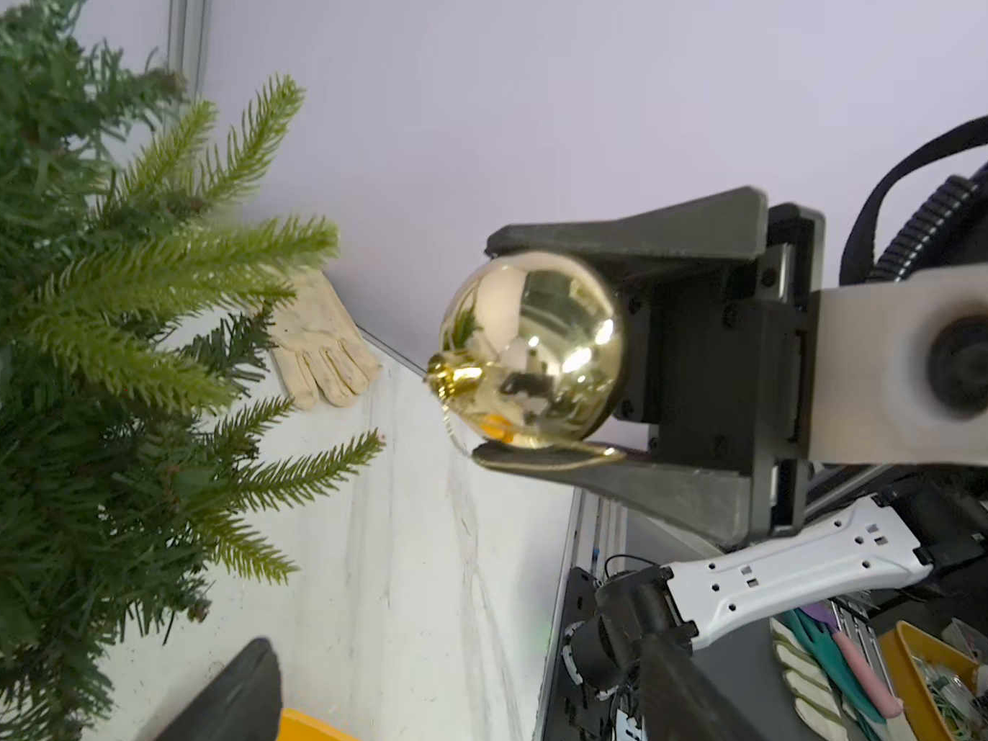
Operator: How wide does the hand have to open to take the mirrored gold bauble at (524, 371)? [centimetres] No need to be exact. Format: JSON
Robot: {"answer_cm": 5}
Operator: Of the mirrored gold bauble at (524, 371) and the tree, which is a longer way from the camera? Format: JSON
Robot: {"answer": "tree"}
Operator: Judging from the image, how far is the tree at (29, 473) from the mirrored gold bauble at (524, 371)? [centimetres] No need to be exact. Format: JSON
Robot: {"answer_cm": 21}
